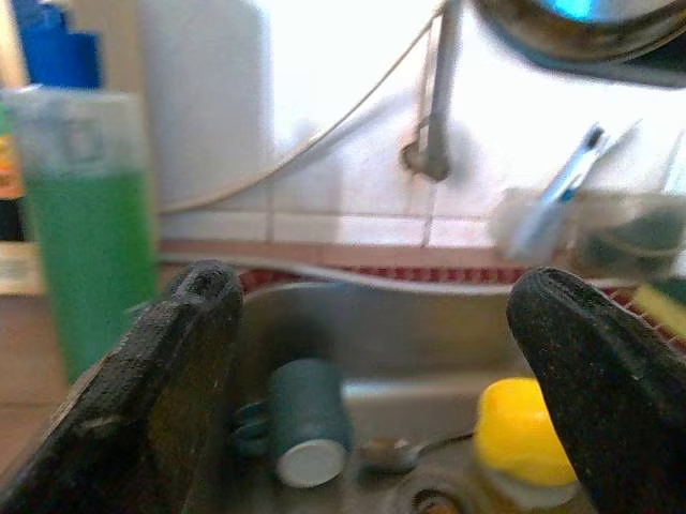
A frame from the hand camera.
**Question:** Need to know the nearer one: the spot at pixel 611,421 or the spot at pixel 416,165. Answer in JSON.
**Answer:** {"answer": "spot at pixel 611,421"}

**Question:** Give me the range from the camera to the spot at pixel 526,486. Report lengths in meters. Answer in JSON.
**Answer:** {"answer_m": 0.390}

**Question:** Depth check: is the spot at pixel 326,471 in front of the spot at pixel 378,144 from the camera's point of view? Answer in JSON.
**Answer:** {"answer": true}

**Question:** What's the distance from my viewpoint to the spot at pixel 369,444, in meters? Answer in JSON.
**Answer:** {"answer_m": 0.426}

**Question:** Tell me how far into the scene the spot at pixel 624,265 sits, measured from the camera. Report lengths in meters. Answer in JSON.
**Answer:** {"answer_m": 0.442}

**Question:** What is the direct line distance between the spot at pixel 624,265 and the spot at pixel 416,165, in meters? Answer in JSON.
**Answer:** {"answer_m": 0.237}

